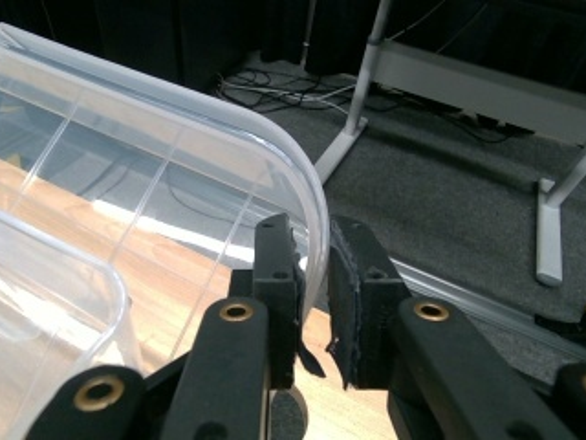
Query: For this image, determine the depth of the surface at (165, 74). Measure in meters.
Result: About 1.384 m.
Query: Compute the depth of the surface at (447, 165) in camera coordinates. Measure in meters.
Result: About 1.561 m.
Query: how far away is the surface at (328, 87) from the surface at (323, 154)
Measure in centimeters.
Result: About 52.8 cm.
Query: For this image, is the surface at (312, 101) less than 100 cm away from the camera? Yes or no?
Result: No.
